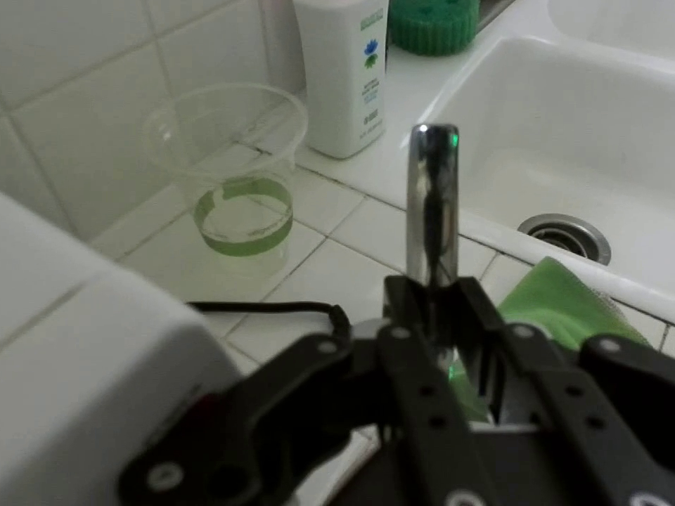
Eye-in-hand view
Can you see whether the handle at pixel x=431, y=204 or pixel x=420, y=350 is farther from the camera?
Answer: the handle at pixel x=431, y=204
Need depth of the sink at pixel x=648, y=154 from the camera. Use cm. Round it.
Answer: around 66 cm
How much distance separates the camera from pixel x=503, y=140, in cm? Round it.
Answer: around 73 cm
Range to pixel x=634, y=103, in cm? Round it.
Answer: around 63 cm
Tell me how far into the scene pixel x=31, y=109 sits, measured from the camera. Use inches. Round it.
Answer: around 12 in
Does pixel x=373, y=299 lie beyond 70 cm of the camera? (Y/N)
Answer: N
